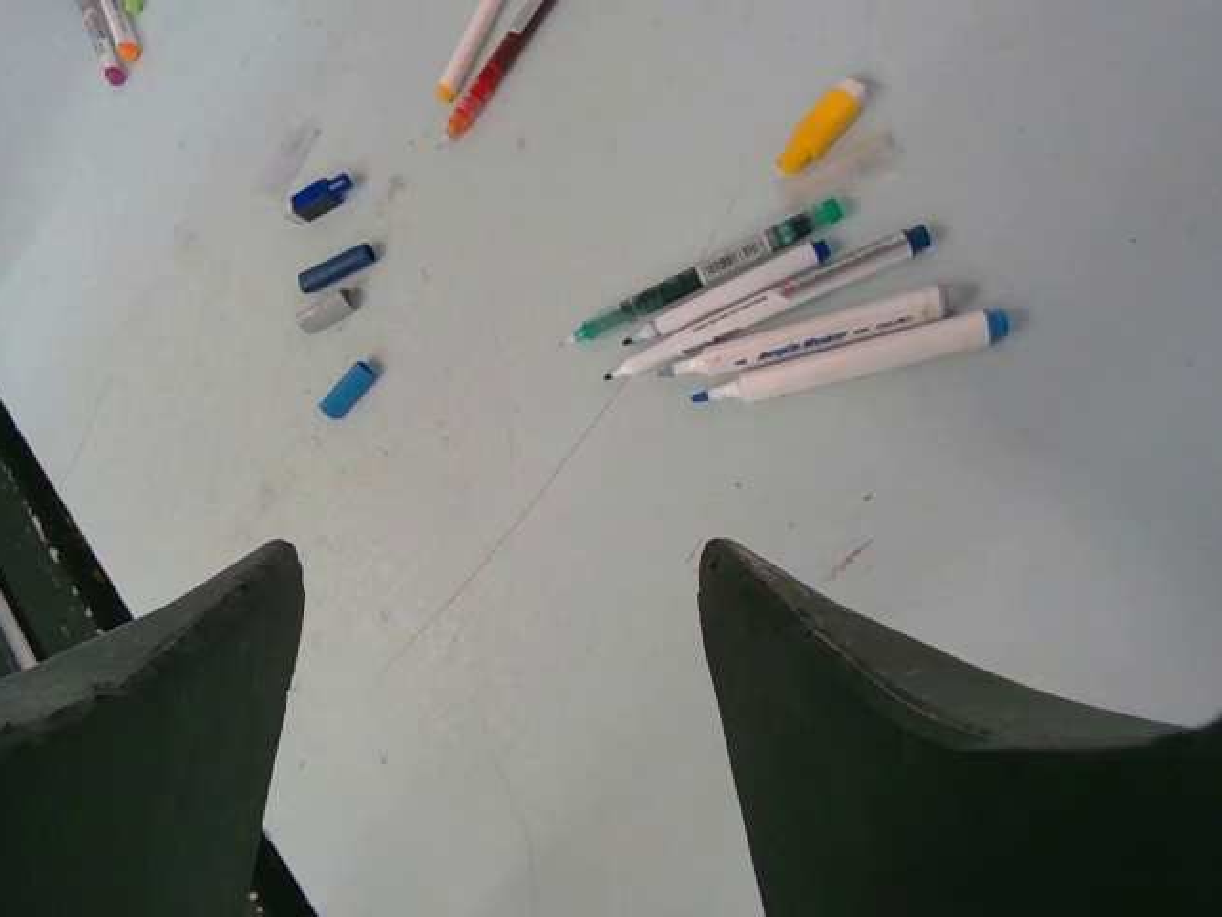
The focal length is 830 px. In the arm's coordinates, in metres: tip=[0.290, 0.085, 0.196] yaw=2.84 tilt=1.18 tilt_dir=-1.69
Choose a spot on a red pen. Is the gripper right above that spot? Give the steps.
Red pen: pixel (508, 56)
Going straight down, the gripper lands at: (712, 617)
Offset right in the picture ≈ -0.075 m
Offset up in the picture ≈ 0.272 m
Picture right, in the arm's axes = (cos(yaw), sin(yaw)) = (cos(2.84), sin(2.84)) = (-0.955, 0.297)
Picture up, in the arm's axes = (-sin(yaw), cos(yaw)) = (-0.297, -0.955)
Move = offset right · picture right + offset up · picture up = -0.075 · (-0.955, 0.297) + 0.272 · (-0.297, -0.955) = (-0.009, -0.282) m
Goal = tip + move = (0.290, 0.085) + (-0.009, -0.282) = (0.281, -0.197) m
Length of the move = √((-0.009)² + (-0.282)²) = 0.282 m
Lined up (within 0.02 m)? 0.282 ≥ 0.02, so no
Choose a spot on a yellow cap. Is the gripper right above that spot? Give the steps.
Yellow cap: pixel (835, 113)
Going straight down, the gripper lands at: (712, 617)
Offset right in the picture ≈ 0.066 m
Offset up in the picture ≈ 0.190 m
Picture right, in the arm's axes = (cos(yaw), sin(yaw)) = (cos(2.84), sin(2.84)) = (-0.955, 0.297)
Picture up, in the arm's axes = (-sin(yaw), cos(yaw)) = (-0.297, -0.955)
Move = offset right · picture right + offset up · picture up = 0.066 · (-0.955, 0.297) + 0.190 · (-0.297, -0.955) = (-0.119, -0.162) m
Goal = tip + move = (0.290, 0.085) + (-0.119, -0.162) = (0.171, -0.077) m
Length of the move = √((-0.119)² + (-0.162)²) = 0.201 m
Lined up (within 0.02 m)? 0.201 ≥ 0.02, so no
